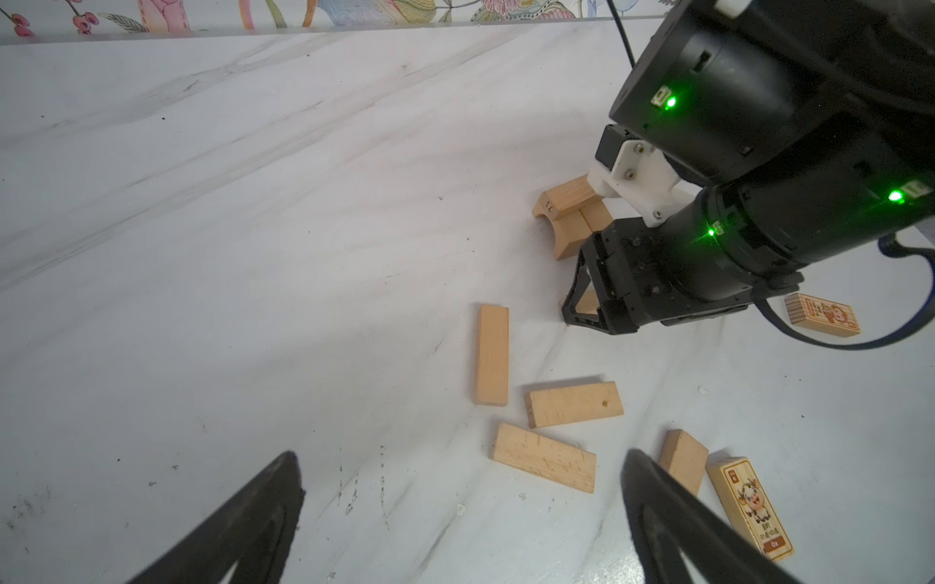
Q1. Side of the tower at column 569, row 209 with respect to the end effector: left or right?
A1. Measured against the claw, the tower at column 569, row 209 lies right.

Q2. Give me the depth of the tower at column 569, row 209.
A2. The tower at column 569, row 209 has a depth from the camera of 30.6 centimeters.

